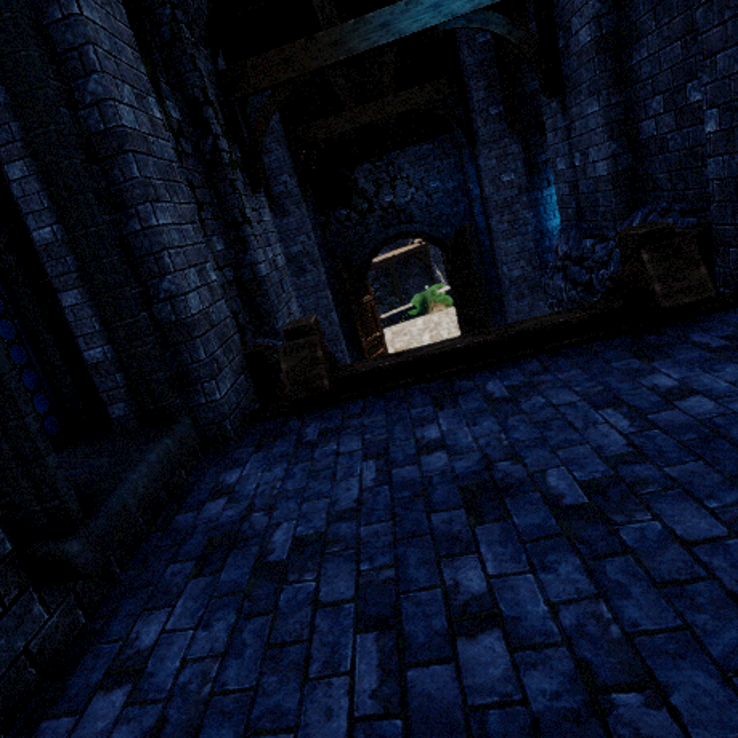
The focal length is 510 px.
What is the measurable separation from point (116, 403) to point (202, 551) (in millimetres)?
1198

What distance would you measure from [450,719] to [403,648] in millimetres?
326

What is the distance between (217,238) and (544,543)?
17.5ft

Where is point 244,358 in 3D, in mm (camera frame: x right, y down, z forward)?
(-1330, -102, 5280)

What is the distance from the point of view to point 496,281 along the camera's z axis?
16057 mm

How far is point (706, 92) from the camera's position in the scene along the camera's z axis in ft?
14.8

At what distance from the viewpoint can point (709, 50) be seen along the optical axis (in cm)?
435

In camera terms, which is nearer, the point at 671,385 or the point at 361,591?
the point at 361,591

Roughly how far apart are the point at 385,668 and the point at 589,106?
6.84 metres

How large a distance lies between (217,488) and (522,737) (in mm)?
2614

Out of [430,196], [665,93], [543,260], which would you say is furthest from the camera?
[430,196]

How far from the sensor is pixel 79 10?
3.49m

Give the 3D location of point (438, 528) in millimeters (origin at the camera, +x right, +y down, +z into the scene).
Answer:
(328, 792, 2564)

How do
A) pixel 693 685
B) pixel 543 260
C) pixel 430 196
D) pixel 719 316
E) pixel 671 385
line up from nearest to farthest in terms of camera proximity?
pixel 693 685
pixel 671 385
pixel 719 316
pixel 543 260
pixel 430 196

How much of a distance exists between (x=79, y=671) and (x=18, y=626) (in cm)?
34

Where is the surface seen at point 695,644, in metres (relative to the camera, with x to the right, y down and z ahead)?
(1.01, 0.86, 1.70)

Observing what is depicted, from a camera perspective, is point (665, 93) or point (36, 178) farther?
point (665, 93)

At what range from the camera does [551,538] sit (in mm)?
2316

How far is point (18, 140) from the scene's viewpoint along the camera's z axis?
2.84m

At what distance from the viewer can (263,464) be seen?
12.5ft

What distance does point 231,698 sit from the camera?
1.85 metres

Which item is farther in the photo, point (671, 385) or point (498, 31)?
point (498, 31)

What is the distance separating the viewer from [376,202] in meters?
15.8
